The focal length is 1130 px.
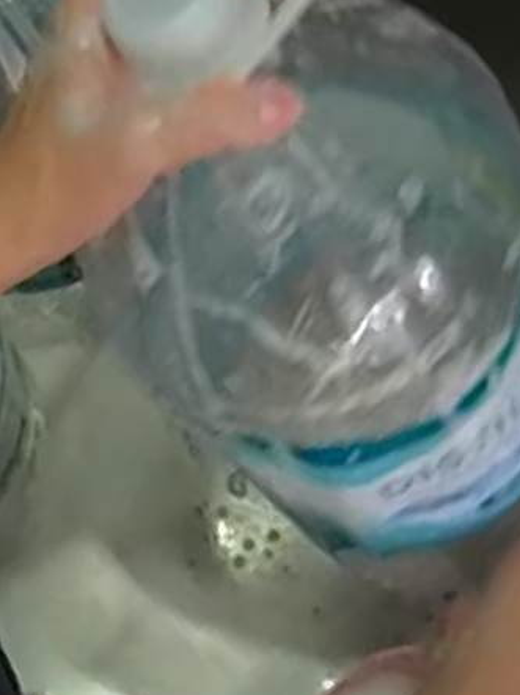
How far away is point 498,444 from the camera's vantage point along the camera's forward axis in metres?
0.50

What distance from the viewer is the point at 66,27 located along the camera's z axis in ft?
1.25

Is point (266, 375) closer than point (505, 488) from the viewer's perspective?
Yes

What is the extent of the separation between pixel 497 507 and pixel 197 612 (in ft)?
1.23

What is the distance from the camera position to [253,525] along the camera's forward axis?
0.87m

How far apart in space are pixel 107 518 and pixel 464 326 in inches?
22.12

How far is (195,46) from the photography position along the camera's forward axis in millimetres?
361

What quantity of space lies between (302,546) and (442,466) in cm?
39.9

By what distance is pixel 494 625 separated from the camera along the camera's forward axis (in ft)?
1.75

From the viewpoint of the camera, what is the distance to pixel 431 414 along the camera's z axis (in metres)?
0.45

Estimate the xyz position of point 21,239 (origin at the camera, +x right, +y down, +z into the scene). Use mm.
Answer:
(-81, -37, 380)

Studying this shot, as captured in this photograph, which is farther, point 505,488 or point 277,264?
point 505,488

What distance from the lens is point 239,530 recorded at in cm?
87.4

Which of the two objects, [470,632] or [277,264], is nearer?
[277,264]

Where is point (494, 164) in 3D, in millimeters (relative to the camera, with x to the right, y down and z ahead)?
(88, -69, 423)

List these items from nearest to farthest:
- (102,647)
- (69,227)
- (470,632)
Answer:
(69,227) < (470,632) < (102,647)

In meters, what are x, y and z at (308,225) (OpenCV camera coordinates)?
(0.017, -0.042, 0.387)

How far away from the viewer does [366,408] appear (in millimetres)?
436

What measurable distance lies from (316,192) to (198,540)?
53.1cm

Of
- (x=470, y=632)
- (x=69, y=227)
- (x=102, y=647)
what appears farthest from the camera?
(x=102, y=647)

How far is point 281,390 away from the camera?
0.42 meters

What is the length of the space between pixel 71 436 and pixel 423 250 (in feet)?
1.87

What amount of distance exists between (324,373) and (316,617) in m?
0.49
